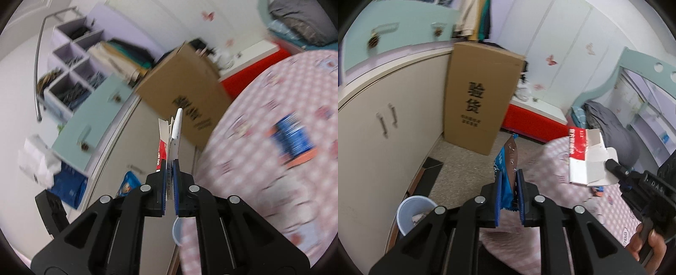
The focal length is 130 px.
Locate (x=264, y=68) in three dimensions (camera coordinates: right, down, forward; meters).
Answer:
(0.779, -0.505, 0.773)

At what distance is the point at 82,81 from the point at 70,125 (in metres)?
0.347

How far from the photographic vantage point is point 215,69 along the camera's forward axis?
989 mm

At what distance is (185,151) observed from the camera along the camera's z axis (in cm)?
108.9

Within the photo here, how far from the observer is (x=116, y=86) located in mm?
892

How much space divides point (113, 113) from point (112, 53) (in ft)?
1.735

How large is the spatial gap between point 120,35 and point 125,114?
3.096ft

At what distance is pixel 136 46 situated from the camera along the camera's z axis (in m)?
1.053

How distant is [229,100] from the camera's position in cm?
92.1

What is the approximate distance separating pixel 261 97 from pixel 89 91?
93.6 centimetres

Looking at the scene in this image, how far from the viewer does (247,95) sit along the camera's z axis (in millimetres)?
242

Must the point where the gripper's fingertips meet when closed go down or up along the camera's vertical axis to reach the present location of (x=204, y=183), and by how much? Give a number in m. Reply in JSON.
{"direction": "down", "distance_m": 0.053}

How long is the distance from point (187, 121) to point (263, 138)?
795 mm

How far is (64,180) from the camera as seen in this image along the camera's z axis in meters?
0.506

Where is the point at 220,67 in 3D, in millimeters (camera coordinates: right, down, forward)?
(460, -564, 1020)

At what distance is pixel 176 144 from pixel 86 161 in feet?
2.278

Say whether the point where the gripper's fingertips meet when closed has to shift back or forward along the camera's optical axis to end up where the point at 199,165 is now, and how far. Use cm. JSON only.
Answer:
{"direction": "forward", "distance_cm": 10.5}

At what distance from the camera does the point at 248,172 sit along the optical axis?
0.156m

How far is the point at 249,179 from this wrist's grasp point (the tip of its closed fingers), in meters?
0.116

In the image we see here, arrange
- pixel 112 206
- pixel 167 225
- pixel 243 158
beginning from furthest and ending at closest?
1. pixel 167 225
2. pixel 243 158
3. pixel 112 206

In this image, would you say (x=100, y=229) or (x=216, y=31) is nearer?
(x=100, y=229)

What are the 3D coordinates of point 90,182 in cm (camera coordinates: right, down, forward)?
(-41.0, 26.7, 54.9)

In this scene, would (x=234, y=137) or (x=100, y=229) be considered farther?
(x=234, y=137)

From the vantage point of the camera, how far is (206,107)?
83.1 centimetres

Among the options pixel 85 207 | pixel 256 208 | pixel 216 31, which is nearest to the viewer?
pixel 256 208

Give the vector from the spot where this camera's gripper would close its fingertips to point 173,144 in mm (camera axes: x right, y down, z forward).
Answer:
(2, -23, -6)
